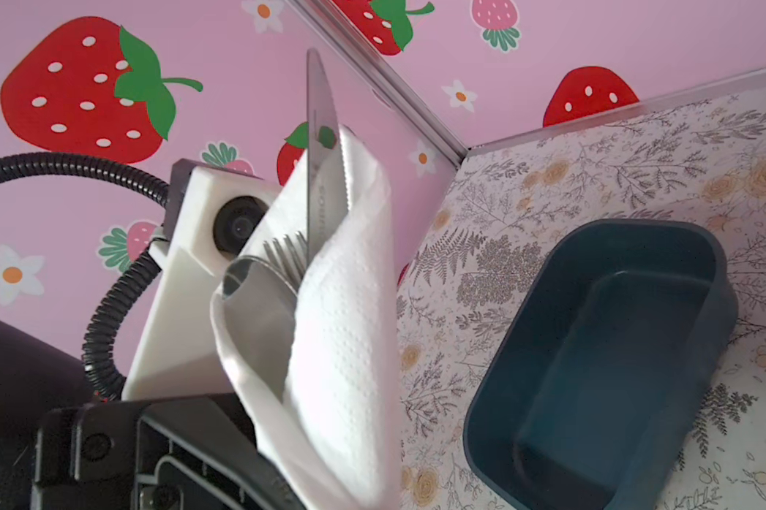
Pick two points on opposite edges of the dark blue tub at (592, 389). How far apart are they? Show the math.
Physical span ≈ 16.6 cm
Edges: (510, 325), (695, 412)
Span in the image = √((695 − 510)² + (412 − 325)²) = 204 px
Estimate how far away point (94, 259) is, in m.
0.63
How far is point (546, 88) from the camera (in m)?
0.69
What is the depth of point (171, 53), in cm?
66.9
